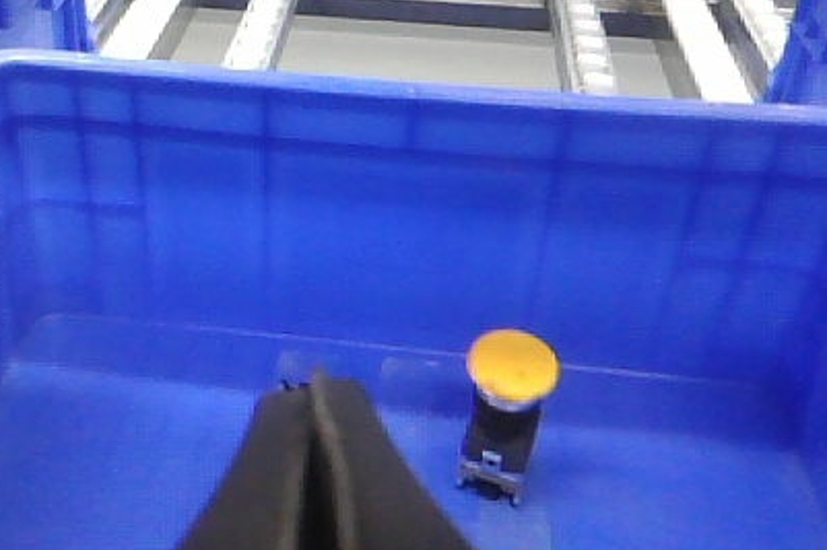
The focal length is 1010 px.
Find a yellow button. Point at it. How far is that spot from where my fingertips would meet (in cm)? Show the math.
Where the fingertips would meet: at (318, 463), depth ≈ 11.7 cm
Yellow button: at (512, 363), depth ≈ 43.8 cm
Ahead = object depth - fingertip depth = 43.8 - 11.7 = 32.1 cm
Right of the fingertips ≈ 9.2 cm
Down from the fingertips ≈ 4.5 cm
Total distance = √(ahead² + right² + down²) = √(32.1² + 9.2² + 4.5²) = 33.7 cm
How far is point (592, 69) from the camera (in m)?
0.876
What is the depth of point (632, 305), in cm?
51.4
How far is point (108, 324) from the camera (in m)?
0.567
